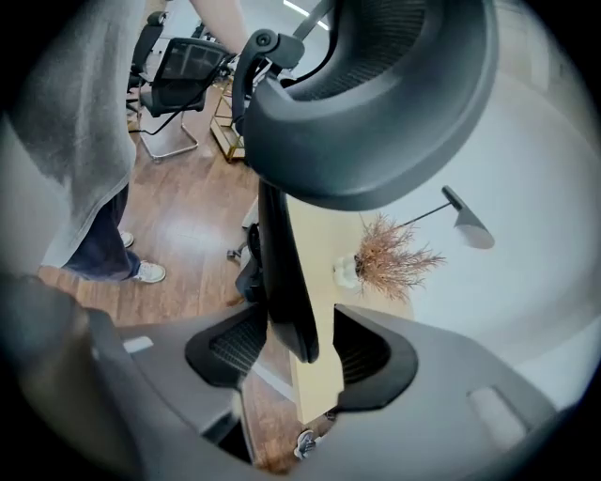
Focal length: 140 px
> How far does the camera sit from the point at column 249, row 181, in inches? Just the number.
52.7
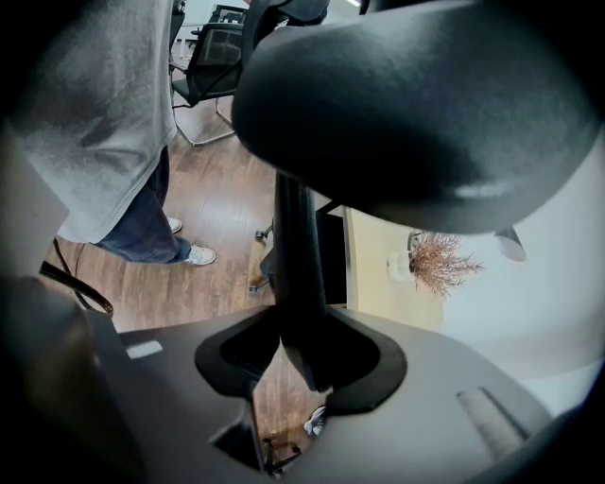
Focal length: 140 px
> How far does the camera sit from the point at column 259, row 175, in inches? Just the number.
45.3
